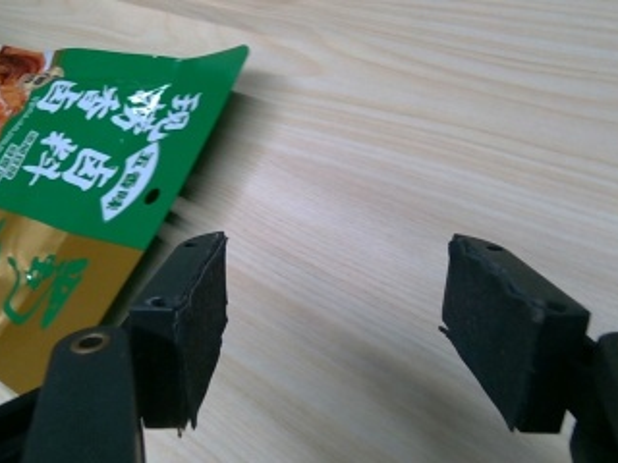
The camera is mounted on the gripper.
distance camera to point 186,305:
7 centimetres.
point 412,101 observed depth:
18 centimetres.
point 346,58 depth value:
20 centimetres.
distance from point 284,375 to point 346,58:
15 centimetres.
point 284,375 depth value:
14 centimetres.
